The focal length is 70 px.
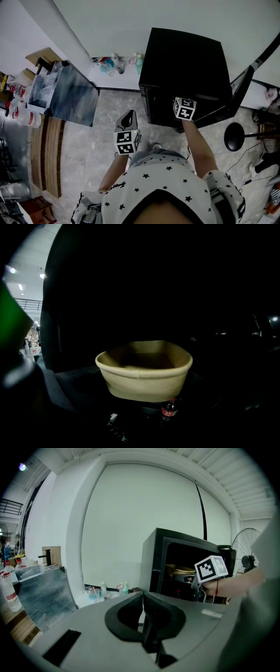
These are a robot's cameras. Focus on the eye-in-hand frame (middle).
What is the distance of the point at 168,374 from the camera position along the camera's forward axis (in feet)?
0.141
